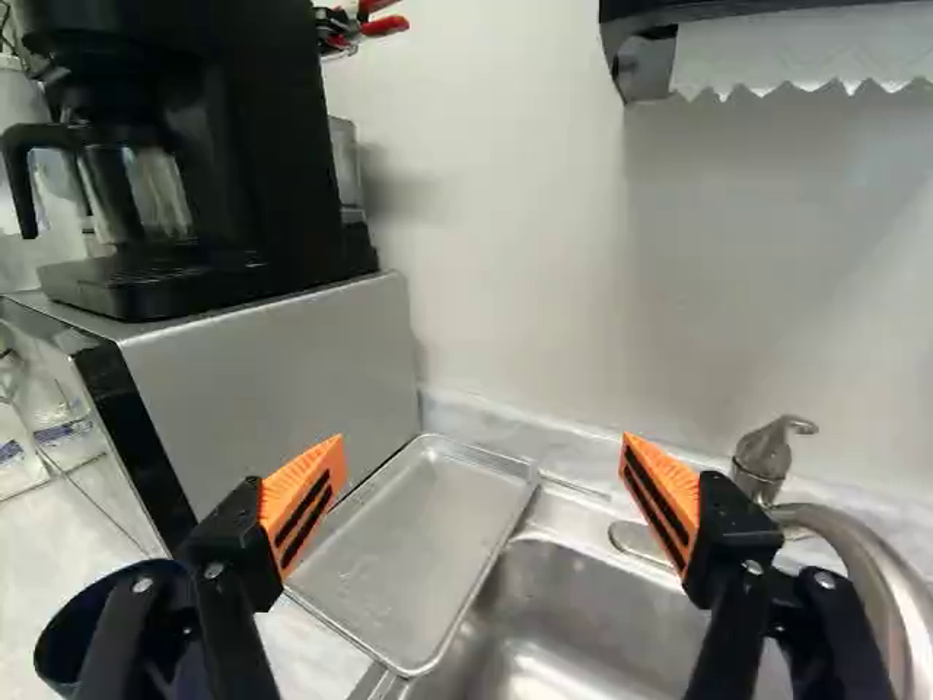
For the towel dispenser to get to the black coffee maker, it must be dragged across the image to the left.
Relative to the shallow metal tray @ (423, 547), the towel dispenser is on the right in the image.
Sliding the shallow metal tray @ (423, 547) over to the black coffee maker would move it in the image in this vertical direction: up.
